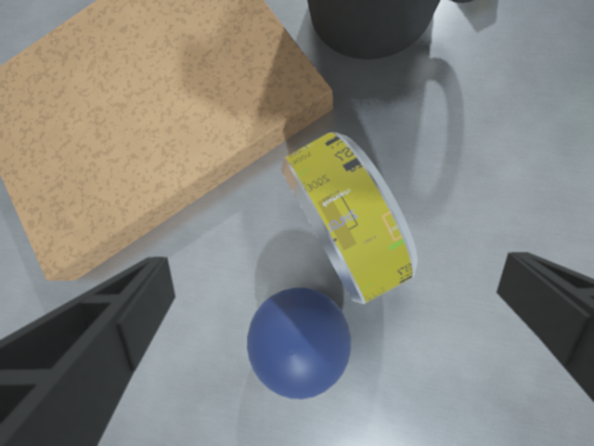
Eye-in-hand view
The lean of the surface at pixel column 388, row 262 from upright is 46°.
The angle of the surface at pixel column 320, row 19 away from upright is 4°.
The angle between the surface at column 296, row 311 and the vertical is 52°.
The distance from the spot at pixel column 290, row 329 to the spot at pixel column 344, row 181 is 0.074 m.
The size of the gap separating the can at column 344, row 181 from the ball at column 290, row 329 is 0.009 m.
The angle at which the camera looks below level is 78°.
